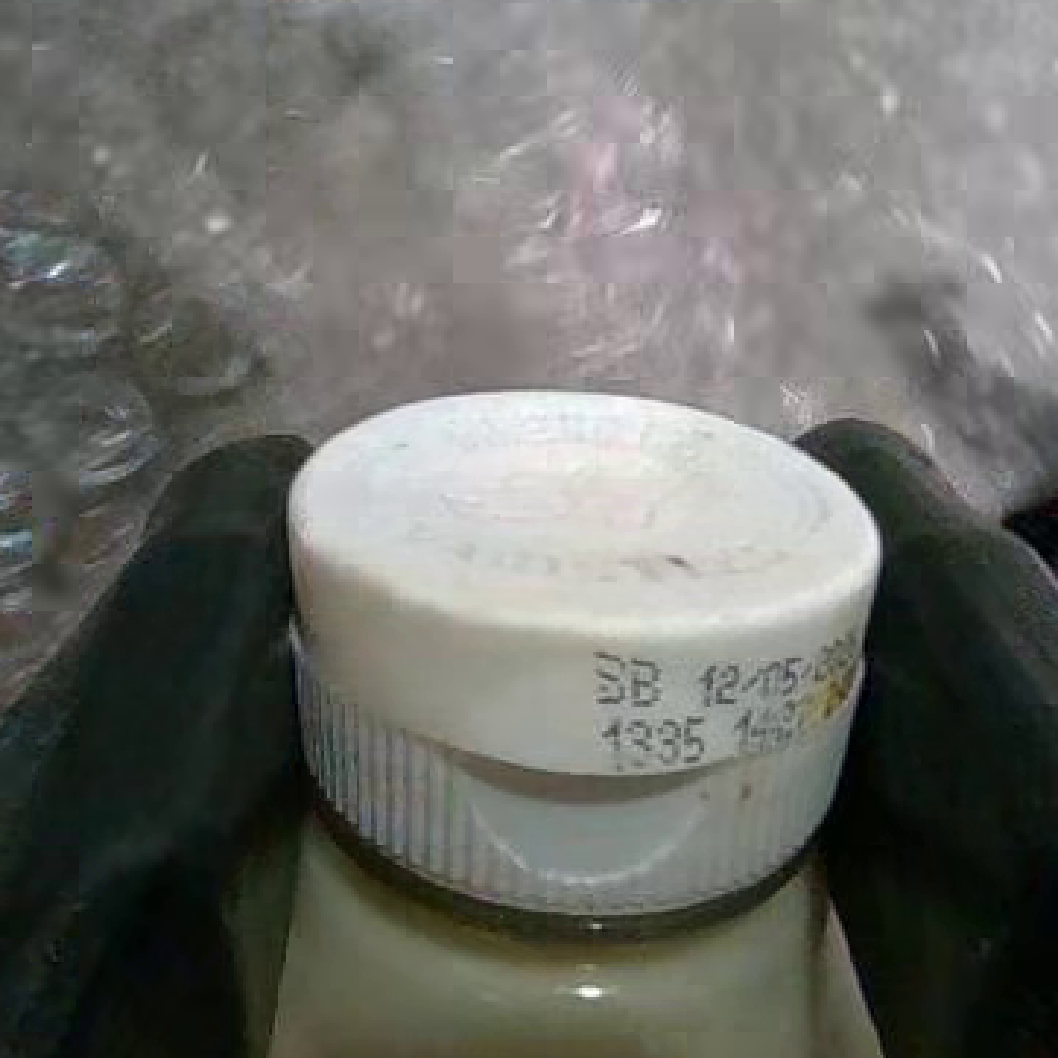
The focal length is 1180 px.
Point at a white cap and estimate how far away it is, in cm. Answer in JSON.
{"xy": [585, 606], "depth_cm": 6.0}
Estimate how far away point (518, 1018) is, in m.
0.066
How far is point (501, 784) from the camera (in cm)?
6.2
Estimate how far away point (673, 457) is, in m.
0.081
